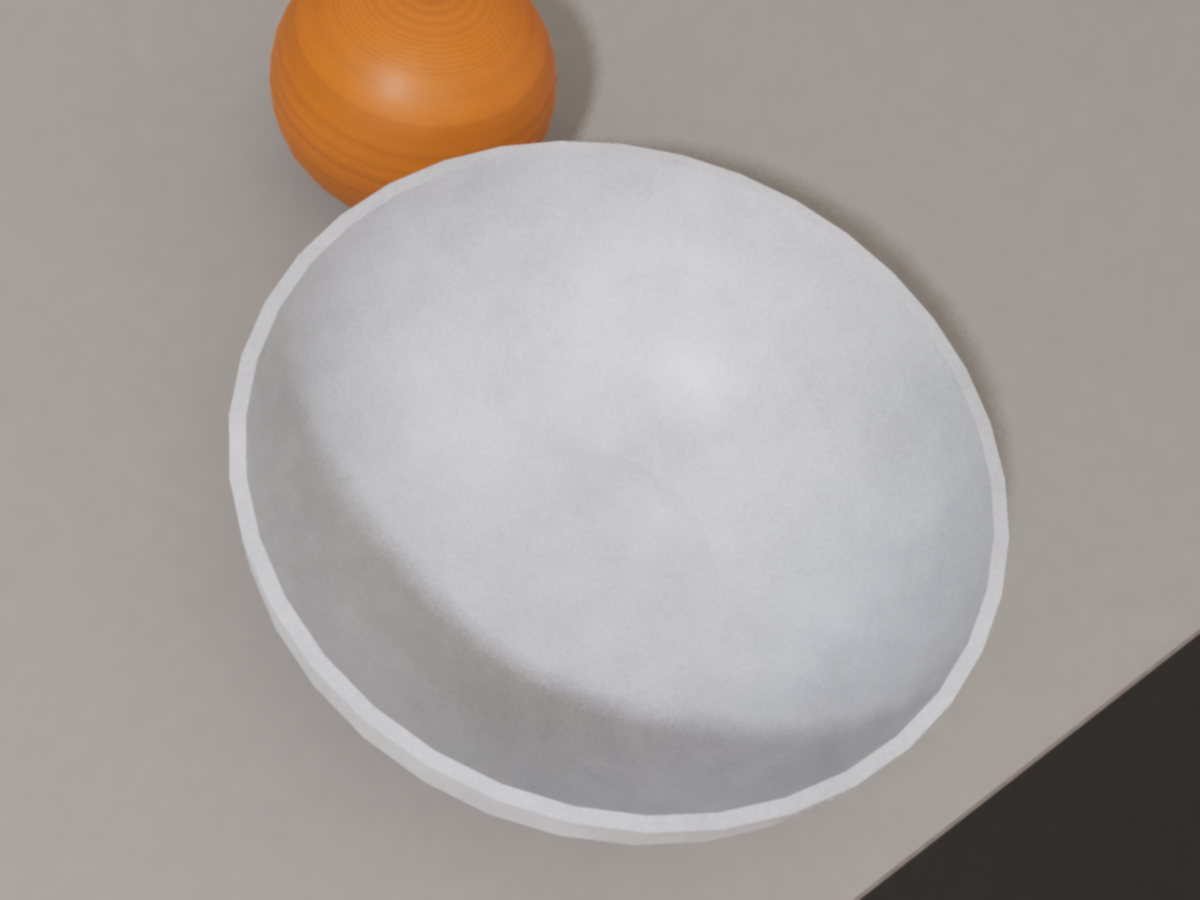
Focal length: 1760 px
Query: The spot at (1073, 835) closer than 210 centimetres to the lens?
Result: yes
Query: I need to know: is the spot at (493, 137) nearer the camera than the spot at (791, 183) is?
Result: yes
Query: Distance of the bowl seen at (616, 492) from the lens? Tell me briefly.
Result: Looks like 38.9 centimetres.
